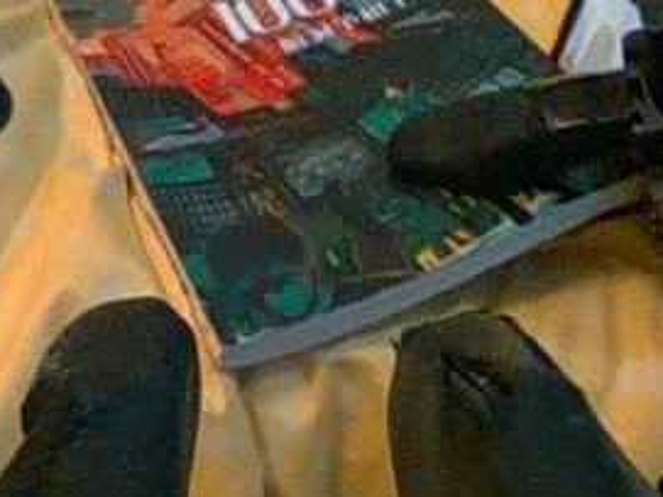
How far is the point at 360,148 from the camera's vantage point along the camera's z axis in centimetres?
33.0

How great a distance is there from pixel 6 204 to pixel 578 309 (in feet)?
0.604

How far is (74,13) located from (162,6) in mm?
34

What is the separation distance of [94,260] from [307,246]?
0.065 metres

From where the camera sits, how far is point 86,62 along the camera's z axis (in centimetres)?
35.0

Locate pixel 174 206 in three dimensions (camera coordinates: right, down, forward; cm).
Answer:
(-4.9, -1.3, 31.2)

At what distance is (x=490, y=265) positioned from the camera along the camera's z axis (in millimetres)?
308

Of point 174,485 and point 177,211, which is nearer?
point 174,485

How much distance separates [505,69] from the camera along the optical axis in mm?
345

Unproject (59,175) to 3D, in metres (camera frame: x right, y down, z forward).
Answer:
(-0.086, -0.023, 0.309)

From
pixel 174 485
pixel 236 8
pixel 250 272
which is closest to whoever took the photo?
pixel 174 485

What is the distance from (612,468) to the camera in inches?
2.94

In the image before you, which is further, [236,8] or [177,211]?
[236,8]

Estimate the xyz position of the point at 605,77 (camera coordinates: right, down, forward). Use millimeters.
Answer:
(79, -49, 298)

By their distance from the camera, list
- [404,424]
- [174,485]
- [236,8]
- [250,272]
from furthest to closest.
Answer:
[236,8]
[250,272]
[404,424]
[174,485]

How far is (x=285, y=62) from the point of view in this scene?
1.179 ft

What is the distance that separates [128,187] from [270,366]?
0.076 m

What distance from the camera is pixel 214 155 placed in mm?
329

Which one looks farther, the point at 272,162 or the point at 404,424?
the point at 272,162

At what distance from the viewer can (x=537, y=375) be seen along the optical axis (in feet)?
0.278

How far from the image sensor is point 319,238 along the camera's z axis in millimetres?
307

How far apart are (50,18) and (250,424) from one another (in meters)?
0.173

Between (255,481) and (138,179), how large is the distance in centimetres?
10.2
